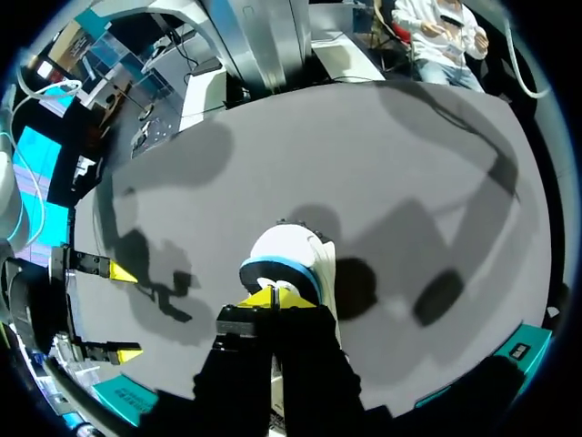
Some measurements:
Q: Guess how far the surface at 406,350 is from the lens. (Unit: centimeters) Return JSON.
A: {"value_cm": 19.0}
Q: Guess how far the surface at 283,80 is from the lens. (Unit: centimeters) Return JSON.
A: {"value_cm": 53.7}
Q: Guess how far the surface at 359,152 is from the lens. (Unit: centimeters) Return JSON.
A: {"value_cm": 25.7}
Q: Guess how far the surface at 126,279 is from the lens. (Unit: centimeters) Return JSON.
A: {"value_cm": 14.7}
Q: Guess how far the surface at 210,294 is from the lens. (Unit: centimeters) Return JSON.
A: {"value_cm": 26.2}
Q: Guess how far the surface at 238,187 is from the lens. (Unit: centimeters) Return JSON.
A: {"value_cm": 28.3}
